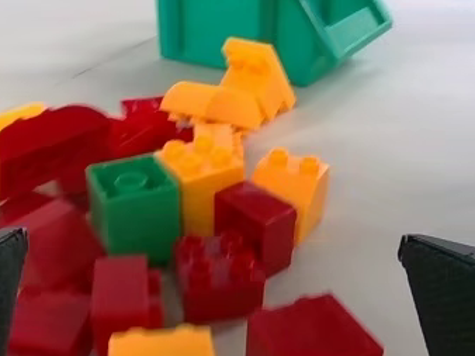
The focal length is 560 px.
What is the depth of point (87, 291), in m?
0.22
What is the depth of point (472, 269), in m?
0.08
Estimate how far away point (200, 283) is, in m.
0.20
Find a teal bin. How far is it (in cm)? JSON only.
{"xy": [277, 13], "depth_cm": 40.6}
